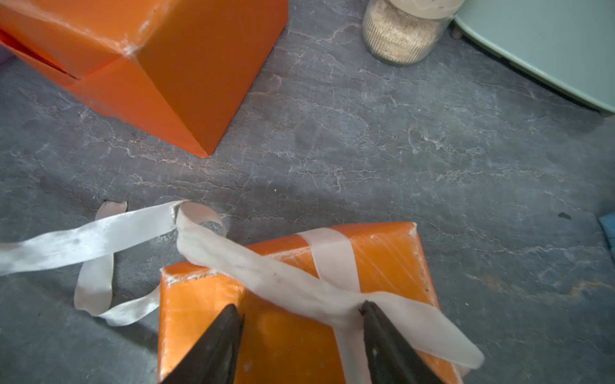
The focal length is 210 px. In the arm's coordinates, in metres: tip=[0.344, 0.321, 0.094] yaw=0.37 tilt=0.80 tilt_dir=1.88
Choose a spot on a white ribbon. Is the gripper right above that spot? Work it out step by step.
White ribbon: pixel (306, 295)
Where the gripper would land: (302, 313)
Error right in the image ≈ 0.001 m
Error up in the image ≈ 0.007 m
Image right, in the arm's axes = (cos(yaw), sin(yaw)) = (cos(0.37), sin(0.37)) = (0.932, 0.362)
Image up, in the arm's axes = (-sin(yaw), cos(yaw)) = (-0.362, 0.932)
Move = error right × image right + error up × image up = 0.001 × (0.932, 0.362) + 0.007 × (-0.362, 0.932) = (-0.002, 0.007) m
Target = tip + move = (0.344, 0.321) + (-0.002, 0.007) = (0.342, 0.328) m
Length of the move = √((-0.002)² + 0.007²) = 0.007 m
Lined up (within 0.02 m)? 0.007 < 0.02, so yes
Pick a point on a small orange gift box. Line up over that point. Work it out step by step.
Small orange gift box: pixel (289, 347)
Where the gripper would land: (302, 313)
Error right in the image ≈ -0.006 m
Error up in the image ≈ -0.013 m
Image right, in the arm's axes = (cos(yaw), sin(yaw)) = (cos(0.37), sin(0.37)) = (0.932, 0.362)
Image up, in the arm's axes = (-sin(yaw), cos(yaw)) = (-0.362, 0.932)
Move = error right × image right + error up × image up = -0.006 × (0.932, 0.362) + (-0.013) × (-0.362, 0.932) = (-0.001, -0.014) m
Target = tip + move = (0.344, 0.321) + (-0.001, -0.014) = (0.343, 0.307) m
Length of the move = √((-0.001)² + (-0.014)²) = 0.014 m
Lined up before the move (within 0.02 m)? 0.014 < 0.02, so yes
